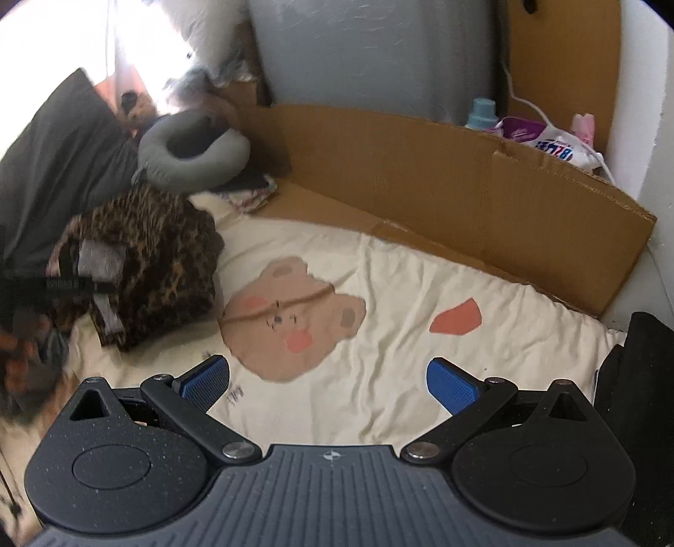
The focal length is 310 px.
Comparing pixel [224, 254] with pixel [152, 218], the nearer to the camera is pixel [152, 218].
Comparing pixel [180, 236] with pixel [246, 206], the nearer to the camera is pixel [180, 236].
Pixel [304, 350] appears at a camera distance of 43 cm.
The estimated depth of pixel [352, 36] from the camera is 43 cm.
The z-distance from the camera to pixel [131, 271] is 39 cm.
